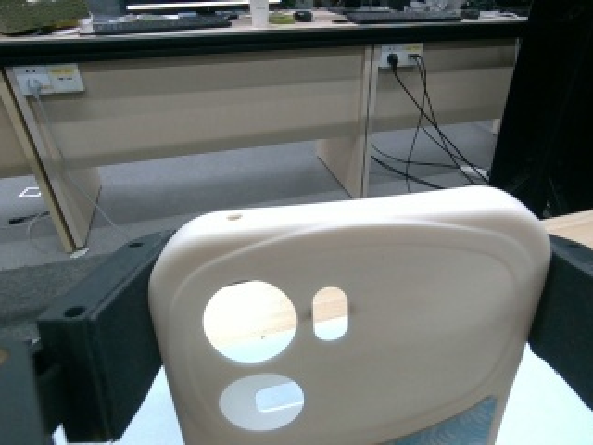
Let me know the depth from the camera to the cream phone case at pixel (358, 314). Around 82 millimetres
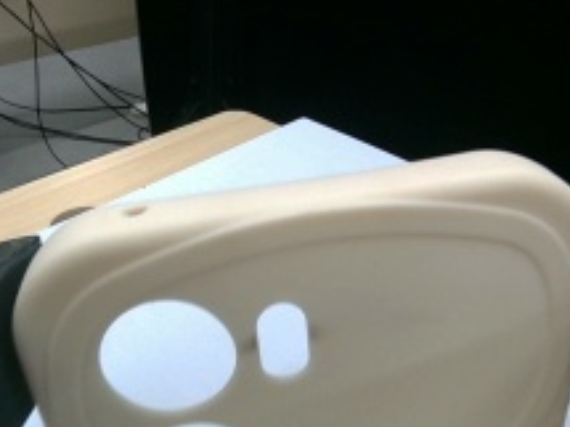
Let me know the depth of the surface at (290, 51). Around 1300 millimetres
